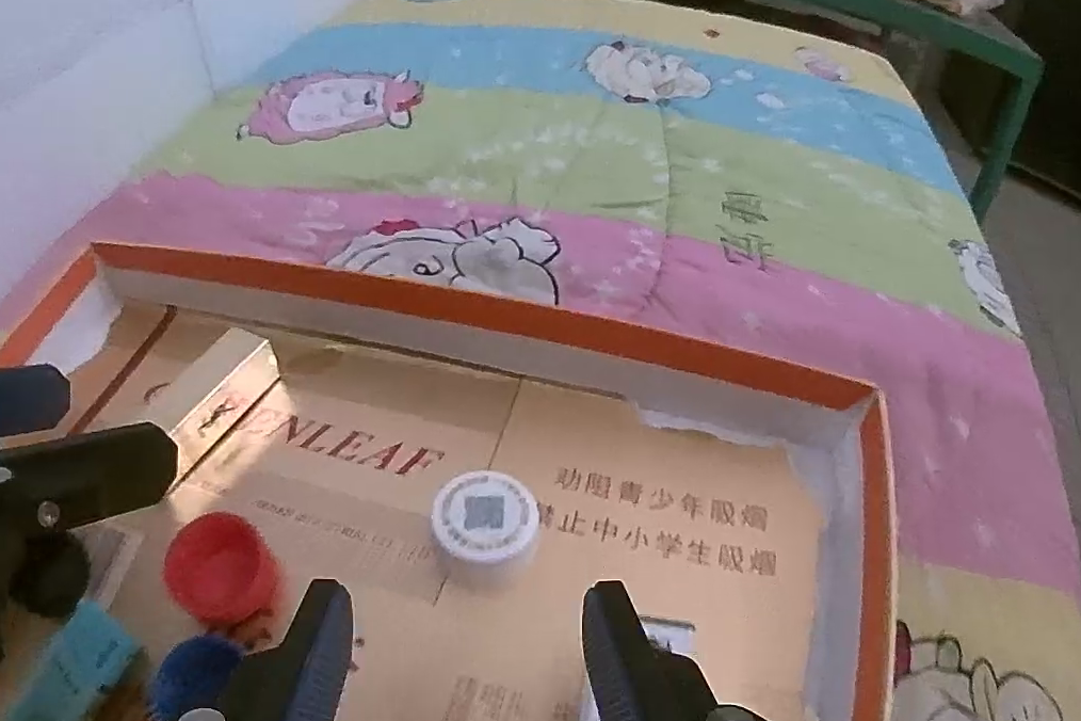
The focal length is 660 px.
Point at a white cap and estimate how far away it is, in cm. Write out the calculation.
Location: (481, 516)
Endpoints: (432, 525), (538, 525)
Size in the image = 538 - 432 = 106 px
Actual size: about 2.8 cm
Distance from the camera = focal length * actual size / size in the image = 660 * 2.8 / 106 = 17.4 cm
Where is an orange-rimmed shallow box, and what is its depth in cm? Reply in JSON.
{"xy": [699, 473], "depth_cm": 19.0}
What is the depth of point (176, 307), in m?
0.25
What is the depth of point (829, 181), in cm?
29.6
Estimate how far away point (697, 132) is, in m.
0.32
